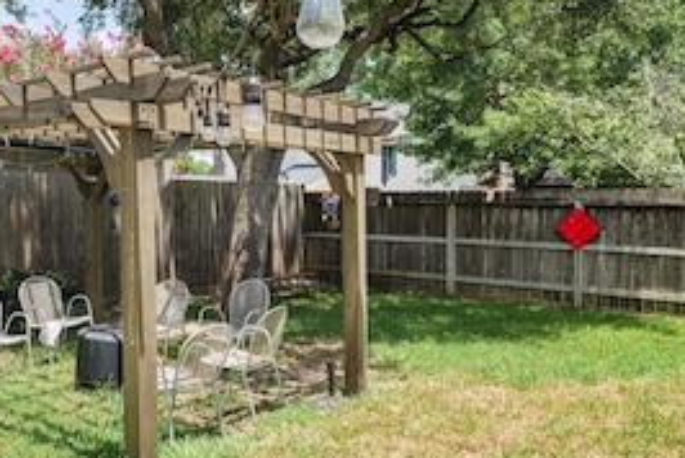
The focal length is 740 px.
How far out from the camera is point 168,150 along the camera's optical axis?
7420 millimetres

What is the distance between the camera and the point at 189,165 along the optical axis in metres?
34.2

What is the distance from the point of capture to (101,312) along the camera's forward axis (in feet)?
28.4

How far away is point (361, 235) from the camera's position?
6.09m

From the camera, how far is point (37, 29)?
11.3m

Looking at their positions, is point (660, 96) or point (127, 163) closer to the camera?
point (127, 163)

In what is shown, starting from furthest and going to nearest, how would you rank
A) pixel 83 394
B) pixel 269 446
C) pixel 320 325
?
1. pixel 320 325
2. pixel 83 394
3. pixel 269 446

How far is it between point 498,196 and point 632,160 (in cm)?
186

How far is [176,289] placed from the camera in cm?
751

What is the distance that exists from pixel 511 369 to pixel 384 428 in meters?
2.18

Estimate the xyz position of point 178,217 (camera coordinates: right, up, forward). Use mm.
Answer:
(-2598, 188, 11430)

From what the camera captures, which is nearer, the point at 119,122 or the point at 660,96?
the point at 119,122

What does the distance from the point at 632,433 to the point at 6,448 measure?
4.07m

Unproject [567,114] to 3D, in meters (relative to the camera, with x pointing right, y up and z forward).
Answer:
(3.20, 1.68, 11.20)

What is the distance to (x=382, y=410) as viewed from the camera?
5636 millimetres

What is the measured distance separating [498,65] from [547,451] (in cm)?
1152

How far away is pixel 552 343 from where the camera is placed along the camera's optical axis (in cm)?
823

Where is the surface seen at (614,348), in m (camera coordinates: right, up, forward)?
(2.70, -1.20, 7.98)

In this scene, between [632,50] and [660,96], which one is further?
[632,50]

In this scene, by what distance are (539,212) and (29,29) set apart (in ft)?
27.1

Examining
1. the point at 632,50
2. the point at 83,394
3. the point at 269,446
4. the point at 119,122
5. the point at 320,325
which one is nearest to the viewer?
the point at 119,122

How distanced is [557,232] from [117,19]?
7543 mm

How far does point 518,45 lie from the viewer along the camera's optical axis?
1237 cm
